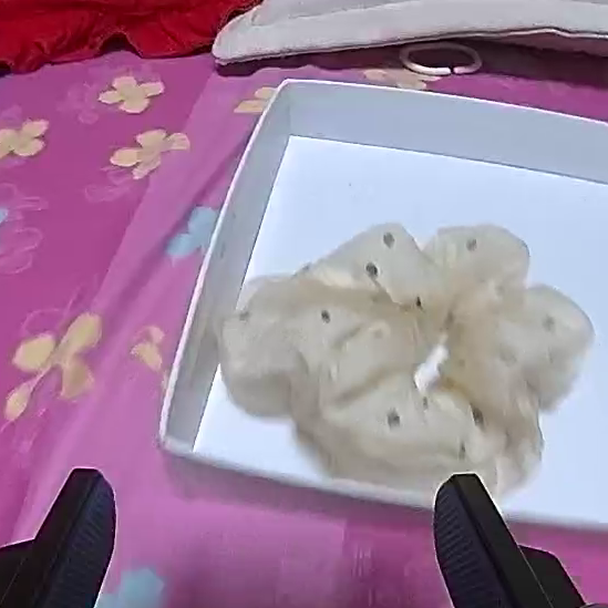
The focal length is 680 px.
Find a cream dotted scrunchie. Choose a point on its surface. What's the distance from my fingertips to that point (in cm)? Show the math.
Where the fingertips would meet: pixel (269, 504), depth ≈ 13.1 cm
Cream dotted scrunchie: pixel (326, 343), depth ≈ 20.8 cm
Ahead = object depth − fingertip depth = 20.8 − 13.1 = 7.7 cm
Right of the fingertips ≈ 1.7 cm
Down from the fingertips ≈ -2.9 cm
Straight-line distance = √(ahead² + right² + down²) = √(7.7² + 1.7² + (-2.9)²) = 8.4 cm
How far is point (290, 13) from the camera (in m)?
0.367
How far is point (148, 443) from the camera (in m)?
0.228
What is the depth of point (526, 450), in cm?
21.7
